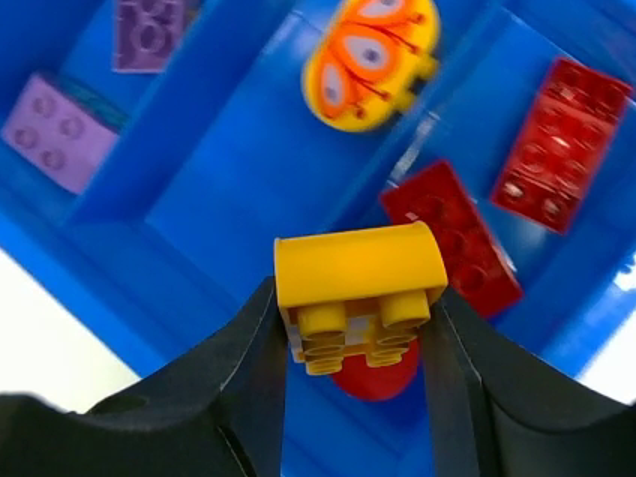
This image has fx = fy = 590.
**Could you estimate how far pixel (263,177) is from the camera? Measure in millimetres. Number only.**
275

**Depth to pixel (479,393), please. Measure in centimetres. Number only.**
7.9

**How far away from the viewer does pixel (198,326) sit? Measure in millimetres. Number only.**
240

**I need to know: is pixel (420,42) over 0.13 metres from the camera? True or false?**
True.

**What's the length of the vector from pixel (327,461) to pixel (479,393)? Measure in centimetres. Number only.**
15.3

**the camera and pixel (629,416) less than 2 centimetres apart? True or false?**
False.

